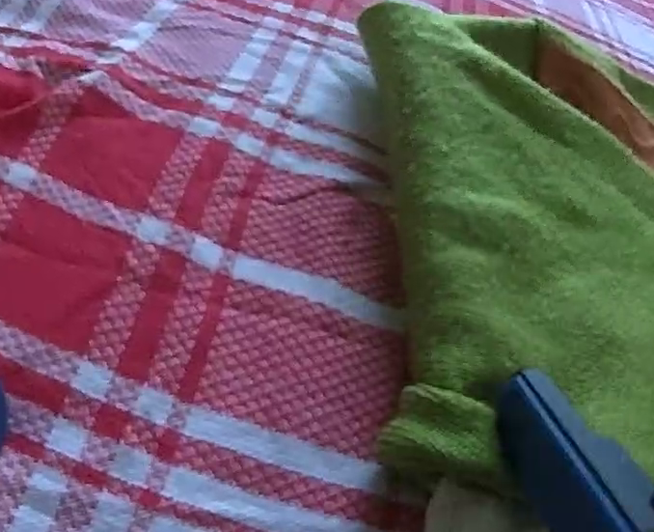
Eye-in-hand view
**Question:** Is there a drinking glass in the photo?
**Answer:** No, there isn't.

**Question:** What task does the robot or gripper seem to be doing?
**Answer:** It seems to be handling or folding a piece of green fabric.

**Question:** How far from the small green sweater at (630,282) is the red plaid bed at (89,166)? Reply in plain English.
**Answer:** The segment joining the red plaid bed at (89,166) and the small green sweater at (630,282) has a length of 15.3 centimeters.

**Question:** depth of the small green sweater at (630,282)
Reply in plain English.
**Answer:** The camera is separated from the small green sweater at (630,282) by 15.4 centimeters.

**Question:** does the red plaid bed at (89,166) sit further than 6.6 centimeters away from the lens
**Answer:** Yes.

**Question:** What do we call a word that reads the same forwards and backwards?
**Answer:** It is called a palindrome.

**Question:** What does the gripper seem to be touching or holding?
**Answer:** The green cloth item.

